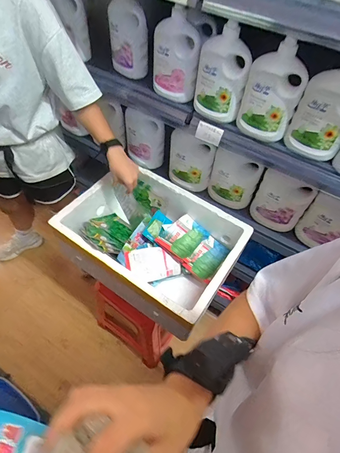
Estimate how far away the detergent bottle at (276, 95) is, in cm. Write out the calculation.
Edge pixels: (295, 39), (251, 137)
Actual size ~ 24.7 cm
Size in pixels = sqrt((295 - 251)**2 + (137 - 39)**2) = 107 px
Focal length ~ 290 px
Distance = focal length * actual size / size in pixels = 290 * 24.7 / 107 = 66.9 cm
